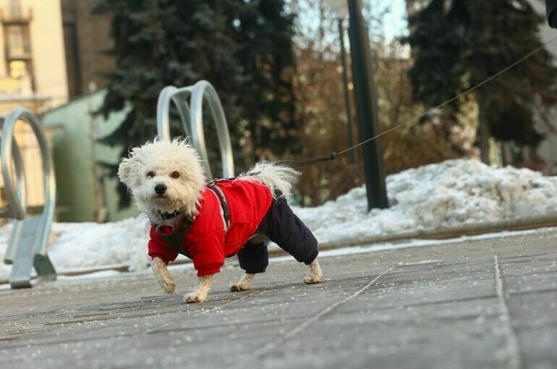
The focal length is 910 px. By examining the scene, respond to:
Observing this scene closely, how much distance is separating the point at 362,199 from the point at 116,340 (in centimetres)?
1085

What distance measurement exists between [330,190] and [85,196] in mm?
14612

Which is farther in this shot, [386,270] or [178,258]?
[178,258]

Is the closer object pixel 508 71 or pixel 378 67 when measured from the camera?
pixel 508 71

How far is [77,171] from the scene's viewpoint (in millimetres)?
35719

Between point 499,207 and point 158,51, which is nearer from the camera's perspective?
point 499,207

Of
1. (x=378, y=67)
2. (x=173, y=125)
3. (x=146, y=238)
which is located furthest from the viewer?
(x=378, y=67)

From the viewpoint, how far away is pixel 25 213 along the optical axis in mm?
12133

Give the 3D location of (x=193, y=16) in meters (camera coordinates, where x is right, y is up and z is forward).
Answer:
(-2.21, 4.38, 23.78)

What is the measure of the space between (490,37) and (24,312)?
18.6 m

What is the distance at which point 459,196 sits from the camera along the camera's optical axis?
1297cm

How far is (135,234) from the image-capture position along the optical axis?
1430 centimetres

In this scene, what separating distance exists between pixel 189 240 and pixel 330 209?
8446mm

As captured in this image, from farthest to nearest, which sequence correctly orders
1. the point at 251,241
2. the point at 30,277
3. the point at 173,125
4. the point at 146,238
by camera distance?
the point at 173,125, the point at 146,238, the point at 30,277, the point at 251,241

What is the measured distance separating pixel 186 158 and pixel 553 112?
23.0 meters

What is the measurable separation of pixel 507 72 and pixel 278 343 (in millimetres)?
21128

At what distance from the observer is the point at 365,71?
552 inches

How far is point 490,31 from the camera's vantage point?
23.5 meters

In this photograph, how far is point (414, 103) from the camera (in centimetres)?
2584

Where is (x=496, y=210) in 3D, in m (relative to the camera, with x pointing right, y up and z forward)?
(3.05, -0.36, 12.77)

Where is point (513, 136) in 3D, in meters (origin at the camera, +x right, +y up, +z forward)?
(6.47, 1.33, 25.17)

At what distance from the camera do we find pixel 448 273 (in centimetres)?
580

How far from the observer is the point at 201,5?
944 inches
